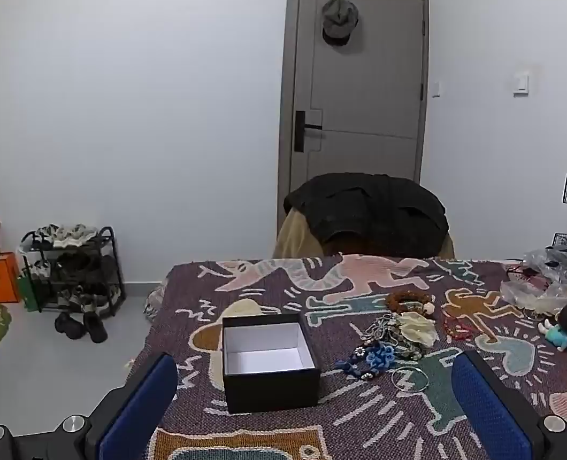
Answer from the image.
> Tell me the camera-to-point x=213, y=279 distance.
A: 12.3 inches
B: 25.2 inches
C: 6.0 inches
B
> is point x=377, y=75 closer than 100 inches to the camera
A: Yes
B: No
A
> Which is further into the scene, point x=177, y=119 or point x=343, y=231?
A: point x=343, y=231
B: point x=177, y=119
B
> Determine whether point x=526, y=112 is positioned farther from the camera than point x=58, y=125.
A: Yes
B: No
B
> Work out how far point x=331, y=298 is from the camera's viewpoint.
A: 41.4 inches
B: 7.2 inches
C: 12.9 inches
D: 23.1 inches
D
